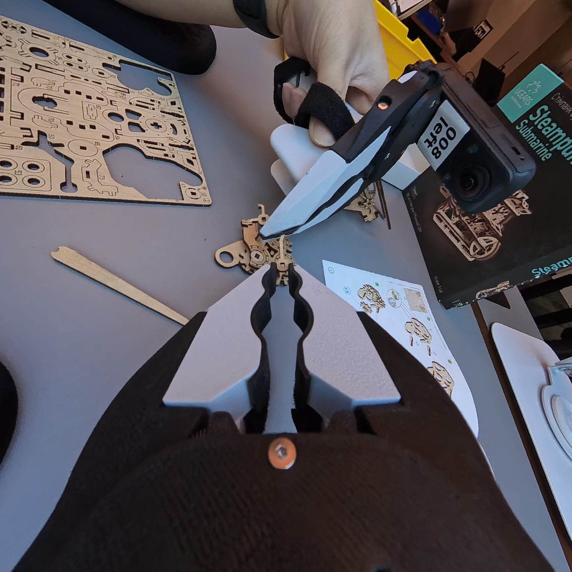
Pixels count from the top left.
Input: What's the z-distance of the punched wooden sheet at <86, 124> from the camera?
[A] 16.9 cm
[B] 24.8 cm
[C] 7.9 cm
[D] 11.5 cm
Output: A
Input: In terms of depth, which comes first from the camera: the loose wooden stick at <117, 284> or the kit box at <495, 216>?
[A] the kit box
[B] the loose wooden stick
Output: B
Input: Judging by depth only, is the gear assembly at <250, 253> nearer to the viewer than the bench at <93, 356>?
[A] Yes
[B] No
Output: B
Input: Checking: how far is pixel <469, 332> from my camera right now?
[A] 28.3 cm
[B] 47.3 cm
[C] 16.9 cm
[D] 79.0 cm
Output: A
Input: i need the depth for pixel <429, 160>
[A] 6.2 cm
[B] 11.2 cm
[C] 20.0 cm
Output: C
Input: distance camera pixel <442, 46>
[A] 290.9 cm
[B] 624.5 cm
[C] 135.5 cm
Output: A
